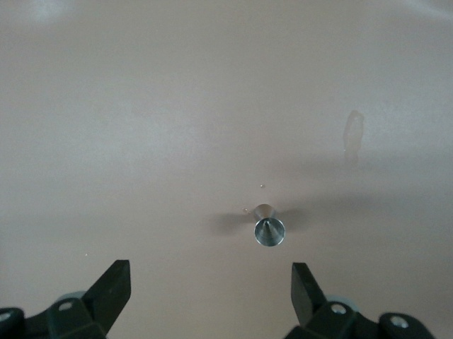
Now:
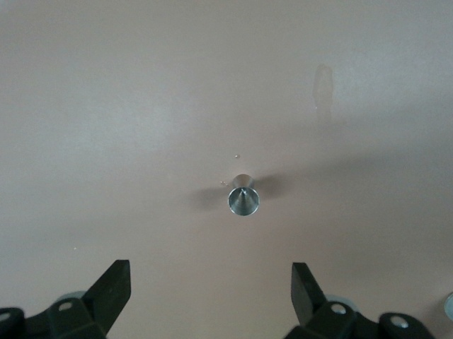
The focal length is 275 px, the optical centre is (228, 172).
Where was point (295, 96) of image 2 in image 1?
[326, 136]
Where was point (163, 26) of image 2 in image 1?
[211, 55]
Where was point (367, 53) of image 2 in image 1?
[398, 106]
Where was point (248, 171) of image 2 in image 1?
[271, 202]
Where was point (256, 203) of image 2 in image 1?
[281, 235]
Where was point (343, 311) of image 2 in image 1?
on the gripper
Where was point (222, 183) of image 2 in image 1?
[244, 210]
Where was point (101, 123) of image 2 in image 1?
[136, 135]
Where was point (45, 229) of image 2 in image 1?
[61, 231]
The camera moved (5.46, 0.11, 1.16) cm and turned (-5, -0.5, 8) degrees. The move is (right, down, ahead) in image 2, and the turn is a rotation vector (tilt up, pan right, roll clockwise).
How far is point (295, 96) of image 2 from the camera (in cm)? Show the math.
Match in image 1: (326, 136)
Lens distortion: small
With the camera's turn undone = (326, 136) rotated by (5, 0.5, -8) degrees = (323, 97)
Parallax in x = 323 - 295 = 28 px
Pixels from centre = 323 - 228 = 95 px
Depth = (focal length · move right - pixels from centre · move ahead) / parallax = (275 · 5.46 - 95 · 1.16) / 28 = (1501.5 - 110.2) / 28 = 1391.3 / 28 = 49.7 cm
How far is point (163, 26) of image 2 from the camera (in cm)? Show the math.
Match in image 1: (211, 55)
Lens distortion: small
With the camera's turn undone = (211, 55) rotated by (5, 0.5, -8) degrees = (194, 29)
Parallax in x = 194 - 163 = 31 px
Pixels from centre = 194 - 228 = -34 px
Depth = (focal length · move right - pixels from centre · move ahead) / parallax = (275 · 5.46 - (-34) · 1.16) / 31 = (1501.5 - (-39.44)) / 31 = 1540.94 / 31 = 49.7 cm
